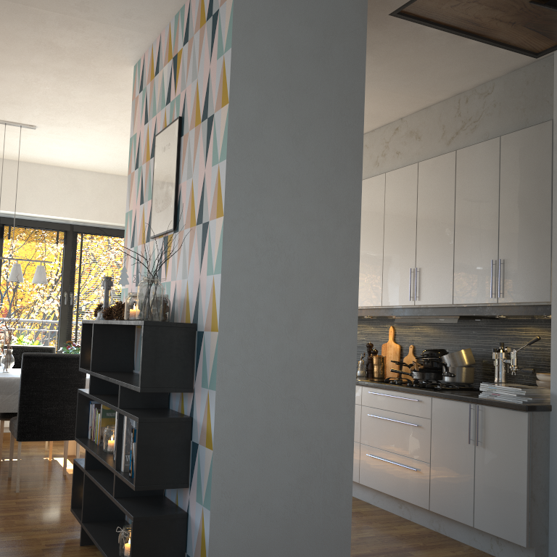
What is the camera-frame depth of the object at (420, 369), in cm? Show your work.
Edge pixels: (392, 362), (443, 364)
Actual size across the view ≈ 36.3 cm
Size in pixels = √((443 − 392)² + (364 − 362)²) = 51 px
Focal length ≈ 640 px
Depth = focal length × actual size / size in pixels = 640 × 36.3 / 51 = 455.5 cm
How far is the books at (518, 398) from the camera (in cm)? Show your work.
Edge pixels: (478, 396), (549, 401)
Actual size across the view ≈ 39.8 cm
Size in pixels = √((549 − 478)² + (401 − 396)²) = 71 px
Depth = focal length × actual size / size in pixels = 640 × 39.8 / 71 = 358.8 cm
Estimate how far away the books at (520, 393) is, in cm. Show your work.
Edge pixels: (482, 392), (549, 398)
Actual size across the view ≈ 38.0 cm
Size in pixels = √((549 − 482)² + (398 − 392)²) = 67 px
Depth = focal length × actual size / size in pixels = 640 × 38.0 / 67 = 363.0 cm
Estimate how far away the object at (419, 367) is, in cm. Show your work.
Edge pixels: (392, 369), (442, 371)
Actual size across the view ≈ 36.2 cm
Size in pixels = √((442 − 392)² + (371 − 369)²) = 50 px
Depth = focal length × actual size / size in pixels = 640 × 36.2 / 50 = 463.4 cm
